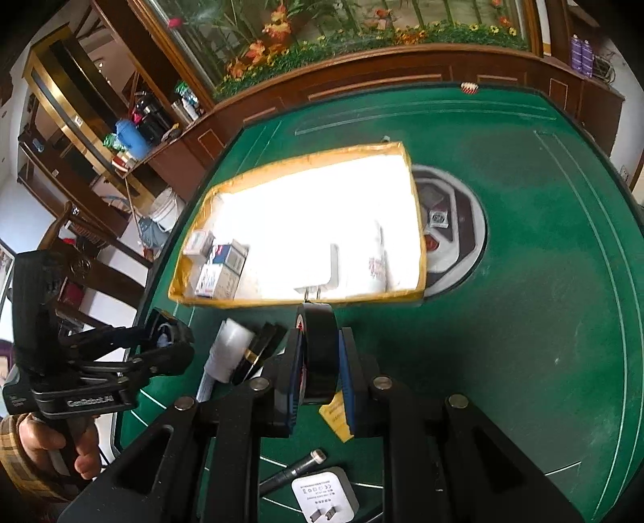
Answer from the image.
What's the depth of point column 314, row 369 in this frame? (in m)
0.101 m
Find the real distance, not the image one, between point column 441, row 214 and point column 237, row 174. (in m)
0.387 m
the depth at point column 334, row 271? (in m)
0.234 m
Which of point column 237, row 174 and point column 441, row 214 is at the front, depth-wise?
point column 441, row 214
